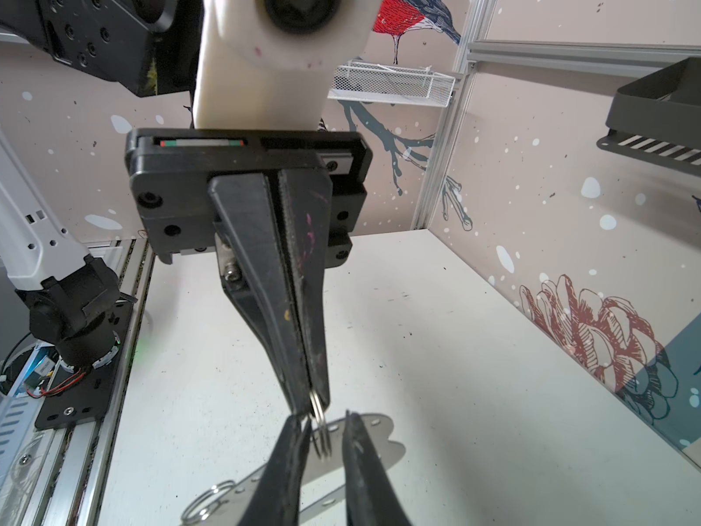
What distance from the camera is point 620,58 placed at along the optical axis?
1.485 feet

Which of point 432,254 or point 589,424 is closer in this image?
point 589,424

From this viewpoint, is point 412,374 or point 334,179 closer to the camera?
point 334,179

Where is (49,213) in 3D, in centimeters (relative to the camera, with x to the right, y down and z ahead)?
(-34.3, -5.3, 30.6)

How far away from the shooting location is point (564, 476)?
395 mm

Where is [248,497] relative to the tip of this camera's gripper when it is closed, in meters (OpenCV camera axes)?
(-0.033, 0.041, 0.024)

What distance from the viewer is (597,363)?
1.846 feet

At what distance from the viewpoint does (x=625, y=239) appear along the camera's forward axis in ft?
1.694

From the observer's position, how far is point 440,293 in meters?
0.649

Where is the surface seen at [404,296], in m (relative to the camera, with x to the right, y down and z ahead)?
(0.108, 0.064, 0.623)

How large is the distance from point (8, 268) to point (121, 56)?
305 millimetres

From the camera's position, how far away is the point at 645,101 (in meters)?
0.341

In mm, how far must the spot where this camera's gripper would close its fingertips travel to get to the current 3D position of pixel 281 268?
50

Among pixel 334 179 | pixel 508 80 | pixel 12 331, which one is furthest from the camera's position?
pixel 508 80

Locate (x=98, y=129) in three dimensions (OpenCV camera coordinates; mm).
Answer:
(-478, -238, 515)

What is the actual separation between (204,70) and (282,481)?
112mm

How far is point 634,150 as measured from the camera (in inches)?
14.71

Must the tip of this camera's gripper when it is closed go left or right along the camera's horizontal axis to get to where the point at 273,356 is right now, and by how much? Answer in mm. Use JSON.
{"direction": "left", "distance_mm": 19}

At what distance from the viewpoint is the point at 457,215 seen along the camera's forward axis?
2.698 ft

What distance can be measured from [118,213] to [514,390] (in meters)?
0.818

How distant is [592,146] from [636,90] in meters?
0.181

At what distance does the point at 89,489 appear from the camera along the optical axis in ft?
0.958

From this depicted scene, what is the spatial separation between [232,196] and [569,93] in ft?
2.219

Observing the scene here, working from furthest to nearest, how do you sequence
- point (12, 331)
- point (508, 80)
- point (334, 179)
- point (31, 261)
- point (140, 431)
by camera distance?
point (508, 80), point (12, 331), point (140, 431), point (31, 261), point (334, 179)

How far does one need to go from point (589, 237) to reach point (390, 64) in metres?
0.511

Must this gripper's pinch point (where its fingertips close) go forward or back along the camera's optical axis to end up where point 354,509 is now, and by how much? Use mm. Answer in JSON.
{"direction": "back", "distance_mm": 23}
